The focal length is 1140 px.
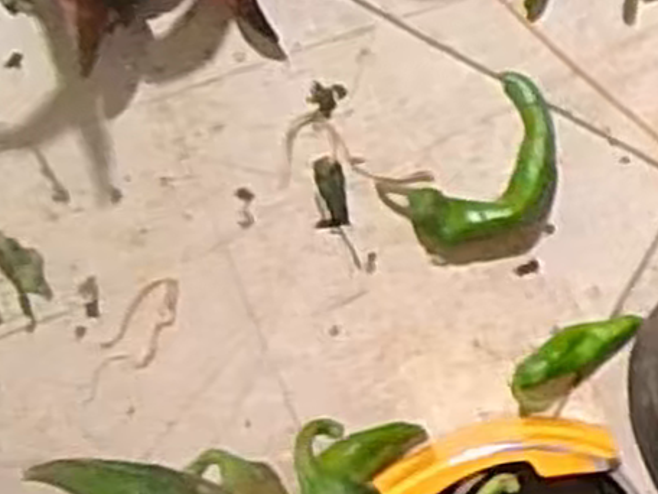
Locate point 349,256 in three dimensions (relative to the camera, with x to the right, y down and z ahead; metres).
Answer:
(0.009, 0.004, 0.491)

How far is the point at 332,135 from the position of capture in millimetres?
492

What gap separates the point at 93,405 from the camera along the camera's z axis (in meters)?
0.506

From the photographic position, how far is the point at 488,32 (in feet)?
1.583

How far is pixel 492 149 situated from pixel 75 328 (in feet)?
0.649

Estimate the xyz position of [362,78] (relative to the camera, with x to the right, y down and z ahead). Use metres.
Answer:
(0.015, -0.072, 0.491)

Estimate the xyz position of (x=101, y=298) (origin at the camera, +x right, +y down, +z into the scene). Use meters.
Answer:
(-0.101, 0.023, 0.504)

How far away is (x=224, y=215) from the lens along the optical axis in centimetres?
49.8

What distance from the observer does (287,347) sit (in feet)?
1.636

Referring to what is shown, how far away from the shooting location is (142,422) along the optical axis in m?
0.503

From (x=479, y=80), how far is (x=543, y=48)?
2.9 cm

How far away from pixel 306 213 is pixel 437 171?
5.9 cm

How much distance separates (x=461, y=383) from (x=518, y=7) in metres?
0.161

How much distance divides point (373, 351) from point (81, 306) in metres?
0.131

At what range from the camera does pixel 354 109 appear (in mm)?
491

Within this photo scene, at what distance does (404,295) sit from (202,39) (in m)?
0.141

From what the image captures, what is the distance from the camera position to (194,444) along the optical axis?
50.5cm

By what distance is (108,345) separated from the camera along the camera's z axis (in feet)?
1.653
